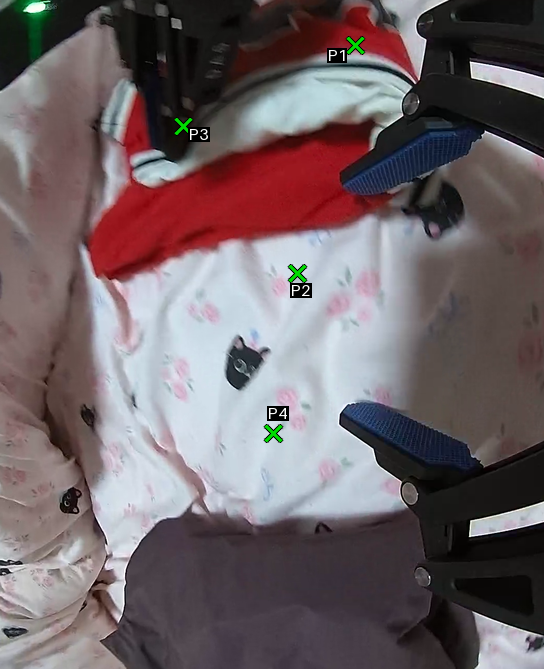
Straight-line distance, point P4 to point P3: 17.3 cm.
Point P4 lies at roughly 14.8 cm from the camera.
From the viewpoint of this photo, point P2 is 14.8 cm away.
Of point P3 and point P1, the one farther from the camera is point P3.
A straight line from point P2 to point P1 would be 13.3 cm long.
